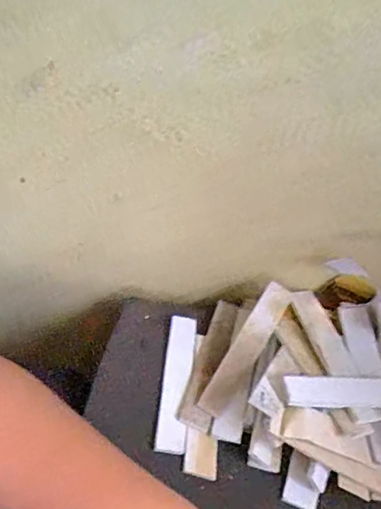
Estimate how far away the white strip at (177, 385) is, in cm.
35.7
